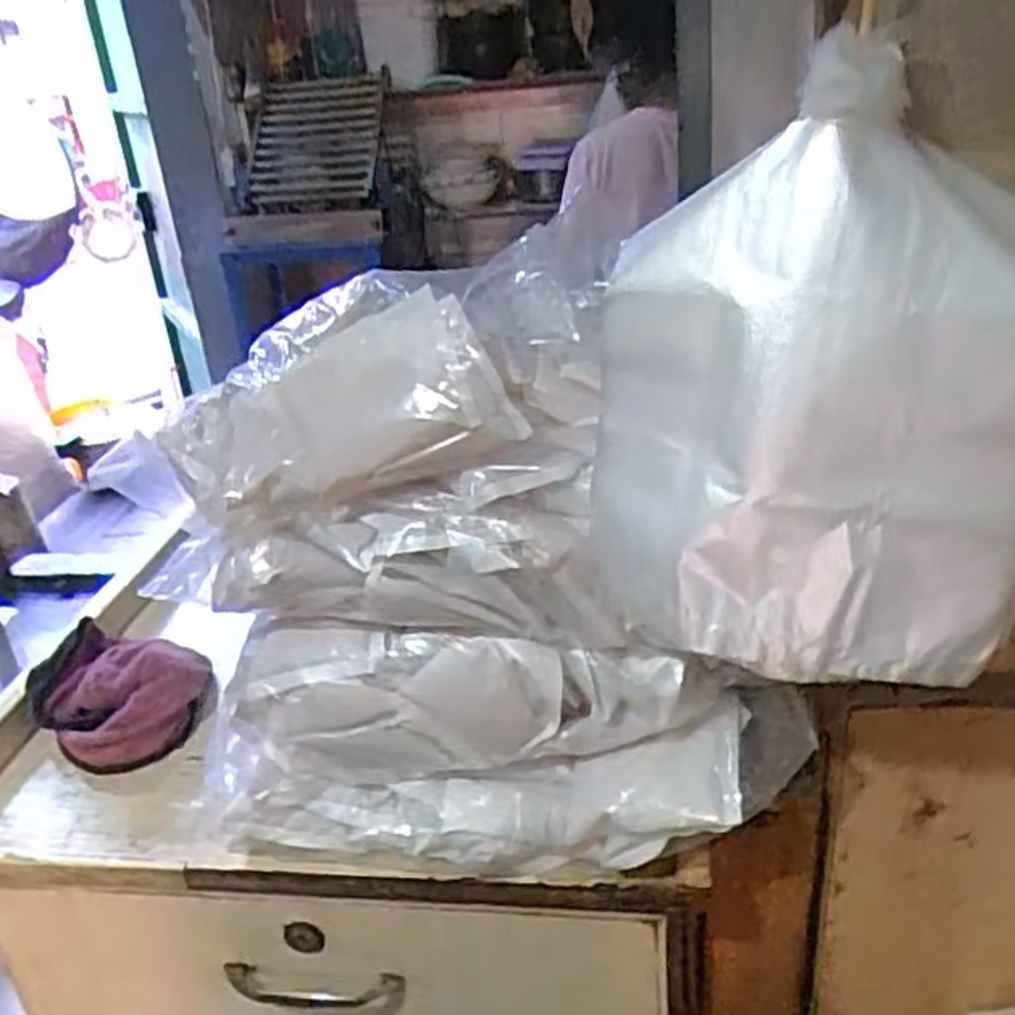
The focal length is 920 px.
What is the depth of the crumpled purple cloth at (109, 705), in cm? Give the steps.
Opposite edges: (26, 689), (214, 689)
True size ~ 14.1 cm
Size in pixels = 214 - 26 = 188 px
Depth = focal length * true size / size in pixels = 920 * 14.1 / 188 = 69.0 cm
